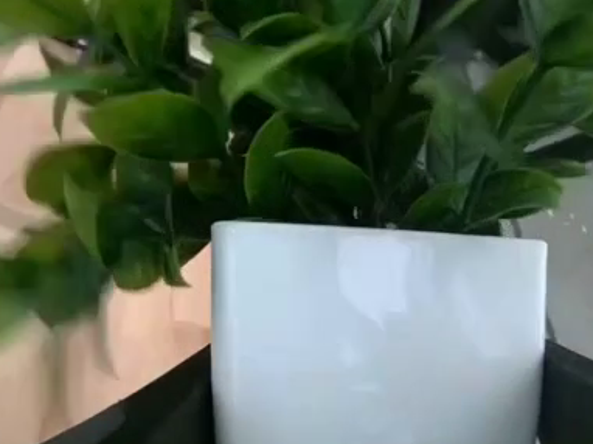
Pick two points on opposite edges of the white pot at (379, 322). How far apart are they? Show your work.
Physical span ≈ 5.5 cm
Edge pixels: (215, 388), (539, 388)
Span in pixels = 539 − 215 = 324 px
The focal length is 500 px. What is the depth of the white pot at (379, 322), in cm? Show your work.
Depth = focal length × physical span ÷ span in pixels = 500 × 5.5 ÷ 324 = 8.5 cm
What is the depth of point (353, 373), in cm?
8.0
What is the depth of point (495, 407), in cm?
8.5
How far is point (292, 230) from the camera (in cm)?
7.8
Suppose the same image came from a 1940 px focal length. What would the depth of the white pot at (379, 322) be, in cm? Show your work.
Depth = focal length × physical span ÷ span in pixels = 1940 × 5.5 ÷ 324 = 32.9 cm
